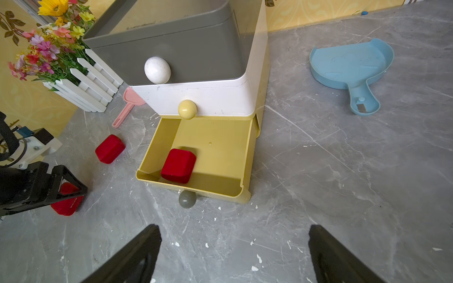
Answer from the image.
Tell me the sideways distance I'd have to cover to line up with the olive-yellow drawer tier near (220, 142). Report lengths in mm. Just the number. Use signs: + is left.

+22

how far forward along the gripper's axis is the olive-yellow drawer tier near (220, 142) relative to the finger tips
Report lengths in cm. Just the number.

23.3

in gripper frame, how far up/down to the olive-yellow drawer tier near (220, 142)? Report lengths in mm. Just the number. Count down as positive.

+59

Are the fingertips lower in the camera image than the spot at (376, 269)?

no

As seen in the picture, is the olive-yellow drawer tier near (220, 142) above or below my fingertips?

above

